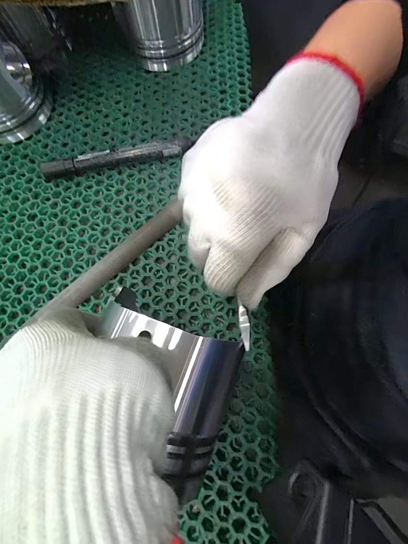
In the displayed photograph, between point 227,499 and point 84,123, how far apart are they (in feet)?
1.18

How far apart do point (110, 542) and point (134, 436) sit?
24 mm

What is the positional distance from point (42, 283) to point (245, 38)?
1.146ft

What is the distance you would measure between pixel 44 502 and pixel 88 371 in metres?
0.04

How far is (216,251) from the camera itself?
0.14 metres

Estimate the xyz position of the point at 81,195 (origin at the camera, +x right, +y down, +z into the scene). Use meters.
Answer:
(-0.120, -0.075, 0.252)

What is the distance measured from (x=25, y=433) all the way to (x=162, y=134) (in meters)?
0.27

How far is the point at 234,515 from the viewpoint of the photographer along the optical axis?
0.18 metres

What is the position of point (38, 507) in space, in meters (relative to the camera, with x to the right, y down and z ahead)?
(-0.040, 0.057, 0.062)

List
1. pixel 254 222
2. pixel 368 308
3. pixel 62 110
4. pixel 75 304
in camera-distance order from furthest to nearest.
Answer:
1. pixel 62 110
2. pixel 368 308
3. pixel 75 304
4. pixel 254 222

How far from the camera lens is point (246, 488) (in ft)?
0.59

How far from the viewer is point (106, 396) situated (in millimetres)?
87

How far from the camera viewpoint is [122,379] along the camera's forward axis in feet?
0.31

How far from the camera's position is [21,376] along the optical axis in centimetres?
9.3

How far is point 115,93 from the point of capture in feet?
0.93

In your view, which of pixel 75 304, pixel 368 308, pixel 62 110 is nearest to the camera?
pixel 75 304

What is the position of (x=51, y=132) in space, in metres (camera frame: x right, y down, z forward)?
(-0.161, -0.147, 0.273)

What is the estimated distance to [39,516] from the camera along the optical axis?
0.06 metres

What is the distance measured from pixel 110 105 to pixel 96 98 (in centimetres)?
1.8

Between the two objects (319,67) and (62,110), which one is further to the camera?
(62,110)

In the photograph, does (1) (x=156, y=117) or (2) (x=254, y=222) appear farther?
(1) (x=156, y=117)

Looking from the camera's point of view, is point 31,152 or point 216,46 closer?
point 31,152

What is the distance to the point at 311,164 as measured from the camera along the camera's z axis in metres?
0.13
